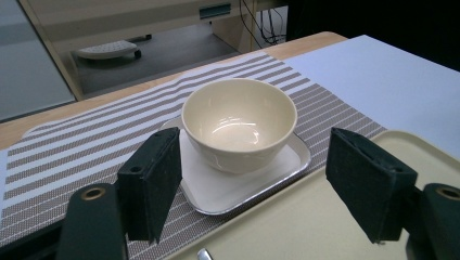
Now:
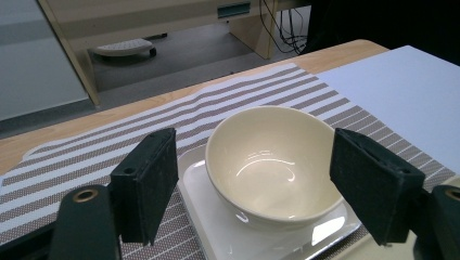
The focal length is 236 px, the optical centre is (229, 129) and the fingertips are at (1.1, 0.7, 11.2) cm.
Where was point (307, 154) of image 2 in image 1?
[267, 116]
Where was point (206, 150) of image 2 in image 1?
[182, 115]
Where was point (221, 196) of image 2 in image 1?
[199, 145]
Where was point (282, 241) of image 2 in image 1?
[247, 183]
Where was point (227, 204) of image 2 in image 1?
[204, 151]
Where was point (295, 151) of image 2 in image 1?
[259, 115]
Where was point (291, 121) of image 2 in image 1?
[253, 90]
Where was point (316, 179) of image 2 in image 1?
[274, 134]
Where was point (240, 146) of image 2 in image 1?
[211, 112]
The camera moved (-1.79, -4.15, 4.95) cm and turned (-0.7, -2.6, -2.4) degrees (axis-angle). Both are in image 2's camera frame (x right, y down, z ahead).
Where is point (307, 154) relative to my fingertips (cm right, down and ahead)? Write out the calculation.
In image 1: (267, 116)
Lens distortion: small
With the camera's turn undone = (267, 116) rotated by (0.7, 2.6, 2.4) degrees = (279, 115)
Shift in y = 115 - 154 = -39 px
Pixels from centre = 115 - 129 = -14 px
Depth = (focal length * move down - pixels from centre * move ahead) / shift = (236 * (-4.15) - (-14) * 4.95) / (-39) = (-979.4 - (-69.3)) / (-39) = -910.1 / (-39) = 23.3 cm
Right of the camera = (x - centre x) * depth / focal length = (307 - 229) * 23.3 / 236 = 7.7 cm
Down from the camera = (y - centre y) * depth / focal length = (154 - 129) * 23.3 / 236 = 2.5 cm
From the fingertips = (right, down, depth) - fingertips = (7.7, 2.5, 23.3) - (1.1, 0.7, 11.2) = (6.6, 1.8, 12.1) cm
Would closing now pinch that exact spot? no
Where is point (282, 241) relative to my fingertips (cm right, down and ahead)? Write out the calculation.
In image 1: (247, 183)
Lens distortion: small
With the camera's turn undone = (247, 183) rotated by (0.7, 2.6, 2.4) degrees = (256, 181)
Shift in y = 181 - 241 = -60 px
Pixels from centre = 181 - 129 = 52 px
Depth = (focal length * move down - pixels from centre * move ahead) / shift = (236 * (-4.15) - 52 * 4.95) / (-60) = (-979.4 - 257.4) / (-60) = -1236.8 / (-60) = 20.6 cm
Right of the camera = (x - centre x) * depth / focal length = (282 - 229) * 20.6 / 236 = 4.6 cm
Down from the camera = (y - centre y) * depth / focal length = (241 - 129) * 20.6 / 236 = 9.8 cm
From the fingertips = (right, down, depth) - fingertips = (4.6, 9.8, 20.6) - (1.1, 0.7, 11.2) = (3.5, 9.1, 9.4) cm
Would closing now pinch that exact spot? no
